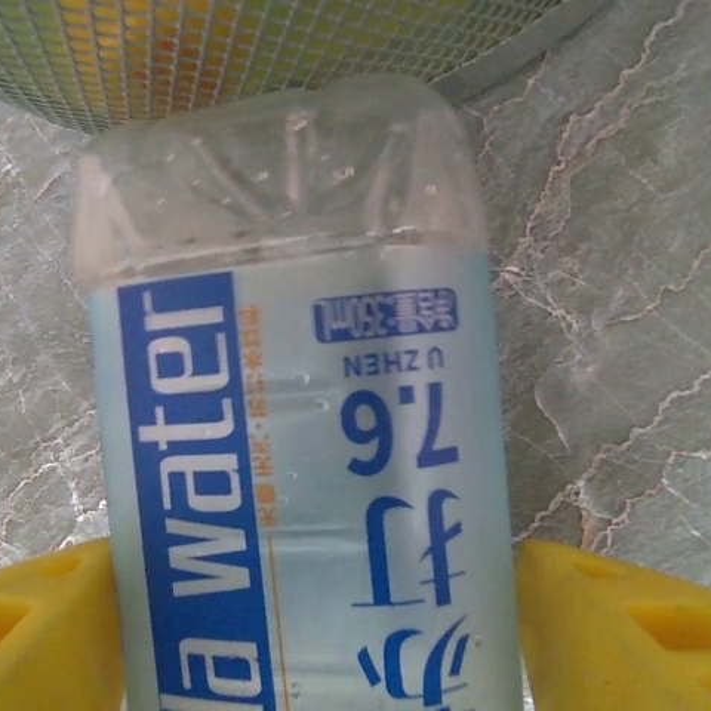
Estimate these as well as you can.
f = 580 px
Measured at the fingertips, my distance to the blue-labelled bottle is 5.5cm.
